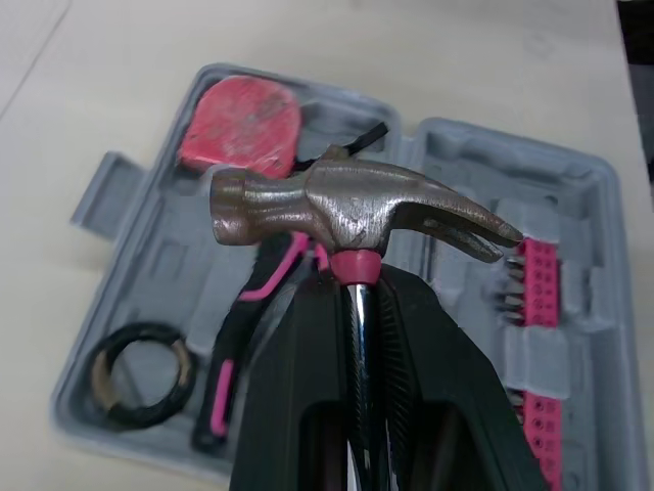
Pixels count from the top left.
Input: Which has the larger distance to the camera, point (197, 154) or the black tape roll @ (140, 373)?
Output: Point (197, 154)
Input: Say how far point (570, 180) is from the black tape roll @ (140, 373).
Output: About 23.6 centimeters
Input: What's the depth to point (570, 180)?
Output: About 21.5 centimeters
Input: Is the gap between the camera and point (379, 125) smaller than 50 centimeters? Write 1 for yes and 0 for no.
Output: 1
